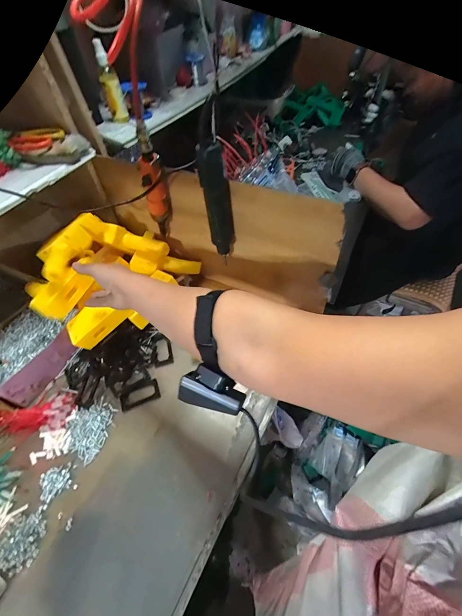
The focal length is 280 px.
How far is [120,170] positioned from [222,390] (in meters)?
0.57

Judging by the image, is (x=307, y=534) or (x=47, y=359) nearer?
(x=47, y=359)

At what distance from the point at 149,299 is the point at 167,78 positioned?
87.3 centimetres

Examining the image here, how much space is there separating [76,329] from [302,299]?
0.47 m

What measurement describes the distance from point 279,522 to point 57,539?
85.2 centimetres

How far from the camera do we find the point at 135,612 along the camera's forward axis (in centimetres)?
36.2

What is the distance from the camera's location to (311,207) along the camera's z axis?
43.0cm

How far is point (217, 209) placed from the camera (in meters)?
0.53

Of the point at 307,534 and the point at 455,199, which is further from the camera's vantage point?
the point at 307,534

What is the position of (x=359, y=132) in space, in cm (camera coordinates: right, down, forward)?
(54.1, -74.3, 117.8)

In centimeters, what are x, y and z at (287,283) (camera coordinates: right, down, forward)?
(12.3, -5.3, 61.1)

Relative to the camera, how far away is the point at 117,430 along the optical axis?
507mm

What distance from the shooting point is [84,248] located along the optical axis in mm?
596

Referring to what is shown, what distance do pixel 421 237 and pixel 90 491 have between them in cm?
115.3

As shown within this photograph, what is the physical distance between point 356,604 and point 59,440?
0.50m

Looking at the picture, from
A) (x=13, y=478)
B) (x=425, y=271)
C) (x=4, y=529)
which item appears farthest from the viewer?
(x=425, y=271)

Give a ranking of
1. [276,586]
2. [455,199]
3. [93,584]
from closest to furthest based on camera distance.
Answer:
[93,584] < [276,586] < [455,199]

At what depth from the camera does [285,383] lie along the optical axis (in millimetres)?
236

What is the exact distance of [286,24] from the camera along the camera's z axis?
1.52m

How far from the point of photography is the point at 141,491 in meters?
0.44

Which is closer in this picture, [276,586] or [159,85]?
[276,586]

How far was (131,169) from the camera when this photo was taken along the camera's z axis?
23.87 inches

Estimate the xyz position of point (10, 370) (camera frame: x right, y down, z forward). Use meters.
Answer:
(-0.415, 0.118, 0.525)
